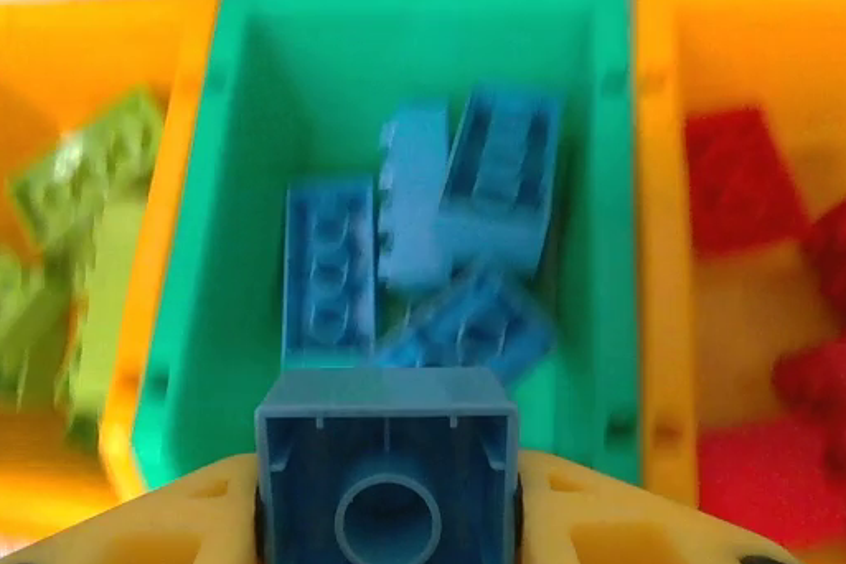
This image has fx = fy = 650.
Input: If the items were listed from top to bottom as they appear in the image, would the blue lego near (x=495, y=208) come before the blue brick near (x=385, y=464)?
Output: yes
Input: For someone standing behind the camera and facing the same way, is the red lego near (x=744, y=205) to their right or left of the blue brick near (x=385, y=464)?
Output: right
Input: Scanning the photo from top to bottom, do you reach the blue lego near (x=495, y=208) after the blue brick near (x=385, y=464)?
Output: no
Input: If the arm drove the camera straight at either of the blue brick near (x=385, y=464) or the blue lego near (x=495, y=208) at the same speed, which would leave more time to stop before impact?
Output: the blue lego
Input: If the arm was aimed at the blue brick near (x=385, y=464) but stopped at the red lego near (x=744, y=205), on which side of its target did it miss, right or left?
Output: right
Input: Moving straight at a fixed speed, which of the blue brick near (x=385, y=464) or the red lego near (x=744, y=205) would take the camera more seconds to touch?
Output: the red lego
